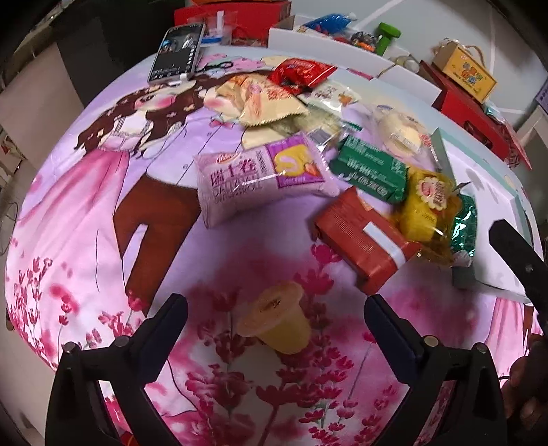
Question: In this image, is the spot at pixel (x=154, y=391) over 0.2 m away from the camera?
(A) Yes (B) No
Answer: (B) No

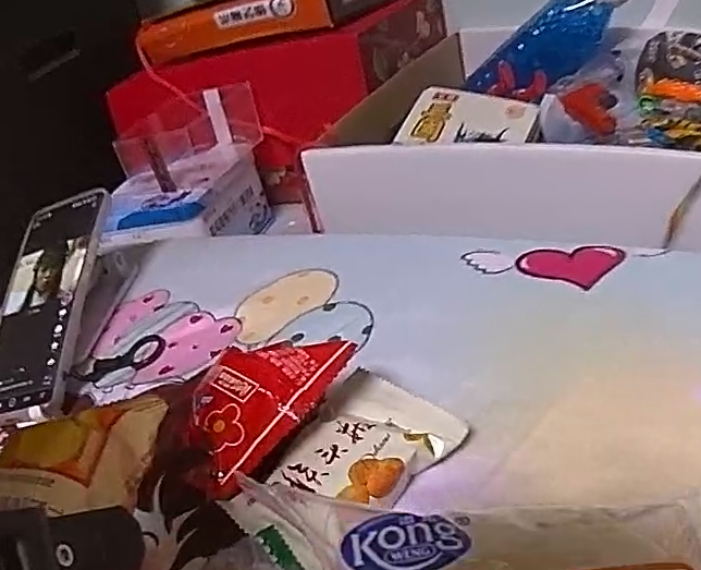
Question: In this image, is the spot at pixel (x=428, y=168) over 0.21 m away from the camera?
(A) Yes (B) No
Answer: (A) Yes

